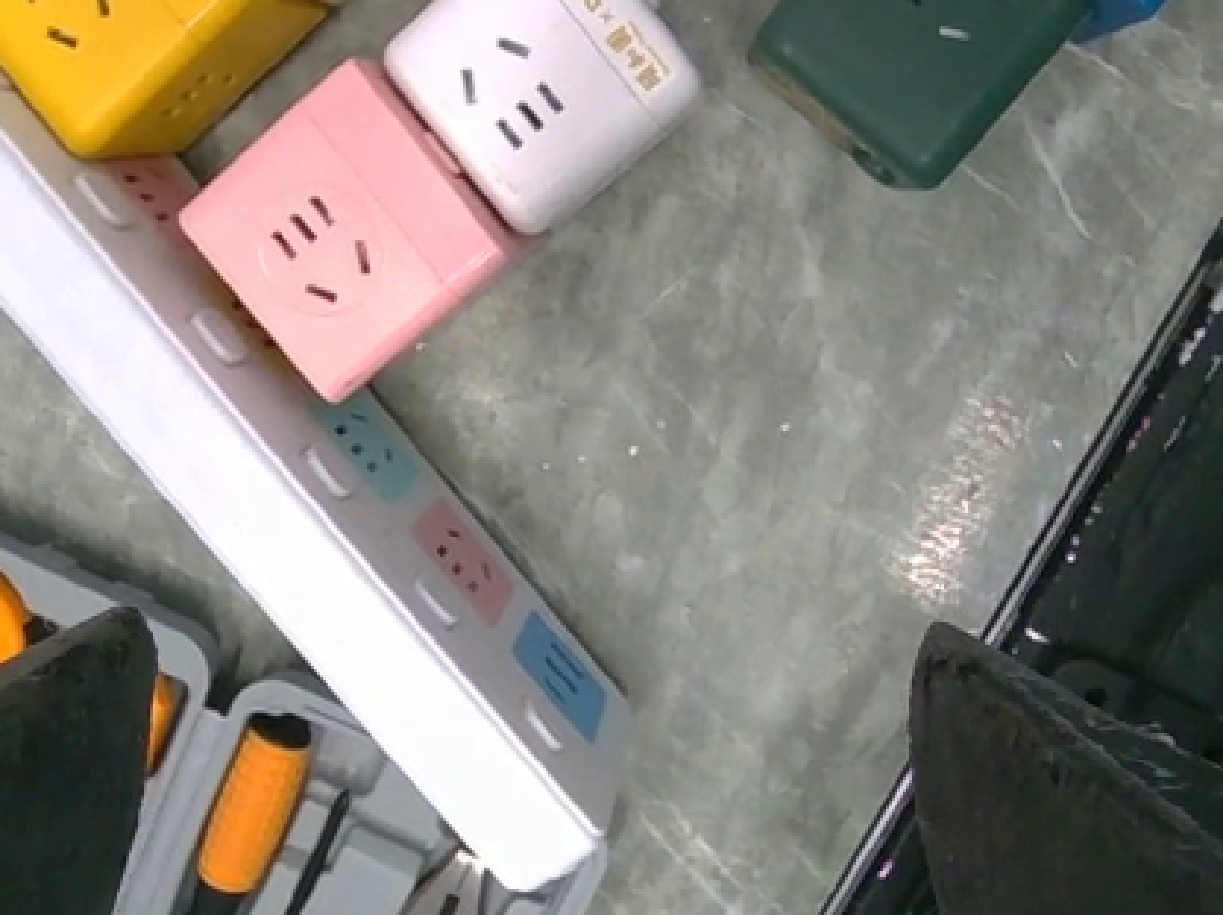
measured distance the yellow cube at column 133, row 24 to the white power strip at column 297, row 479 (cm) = 11
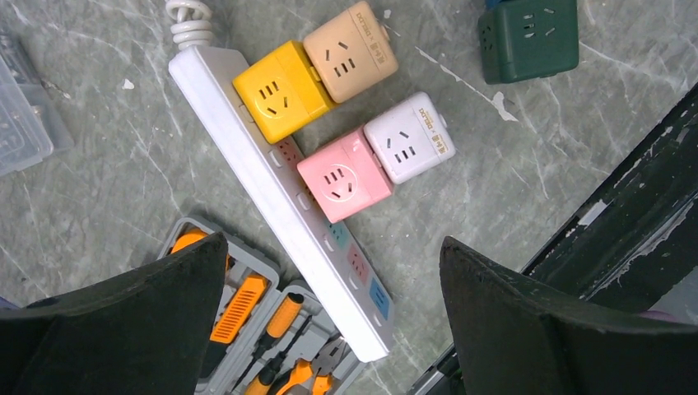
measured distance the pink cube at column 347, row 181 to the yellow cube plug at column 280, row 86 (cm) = 9
